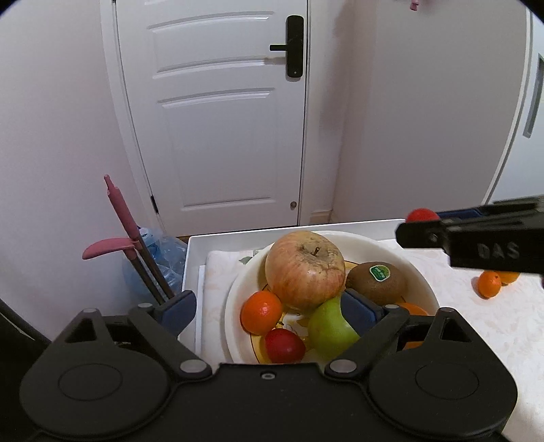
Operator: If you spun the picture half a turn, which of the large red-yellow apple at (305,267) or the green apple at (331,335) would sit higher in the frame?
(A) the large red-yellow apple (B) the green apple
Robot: (B)
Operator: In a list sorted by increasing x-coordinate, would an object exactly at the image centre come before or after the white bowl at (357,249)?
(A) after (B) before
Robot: (B)
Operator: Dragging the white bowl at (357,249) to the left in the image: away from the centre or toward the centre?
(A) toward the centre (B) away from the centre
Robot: (A)
